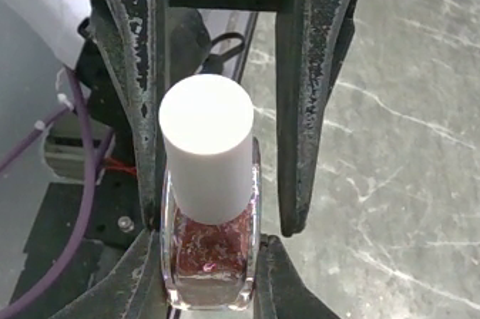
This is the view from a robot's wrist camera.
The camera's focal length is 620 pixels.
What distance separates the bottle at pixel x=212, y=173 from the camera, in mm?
104 mm
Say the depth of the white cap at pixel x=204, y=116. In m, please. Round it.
0.10 m
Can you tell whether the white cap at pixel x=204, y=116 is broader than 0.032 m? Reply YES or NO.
NO
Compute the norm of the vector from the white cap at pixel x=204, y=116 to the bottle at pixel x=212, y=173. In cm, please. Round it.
1 cm
